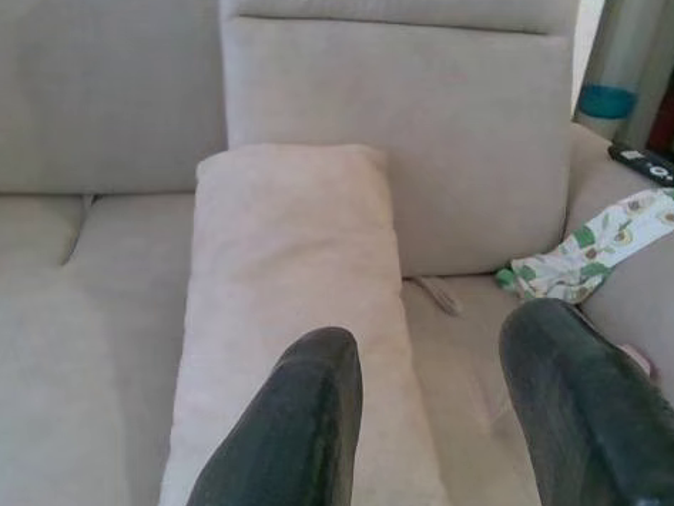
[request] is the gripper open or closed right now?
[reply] it's open
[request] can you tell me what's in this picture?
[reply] two dark gripper fingers point at a light beige cushion lying on a sofa, with a green and white patterned cloth and a black remote over on the right.
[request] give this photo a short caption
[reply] gripper reaching toward a sofa cushion
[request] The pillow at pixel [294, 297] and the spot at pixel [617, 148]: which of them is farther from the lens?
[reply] the spot at pixel [617, 148]
